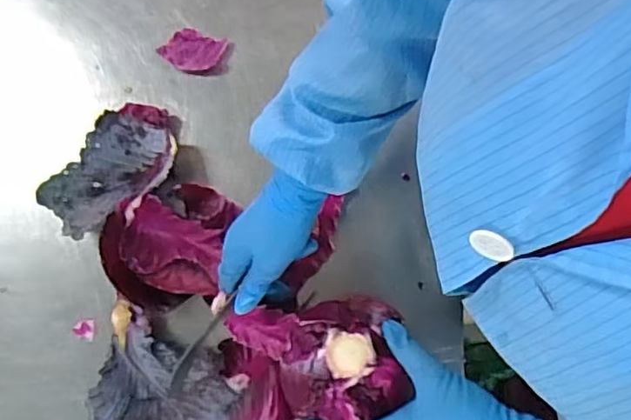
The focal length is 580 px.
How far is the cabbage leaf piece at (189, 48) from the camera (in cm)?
65.8
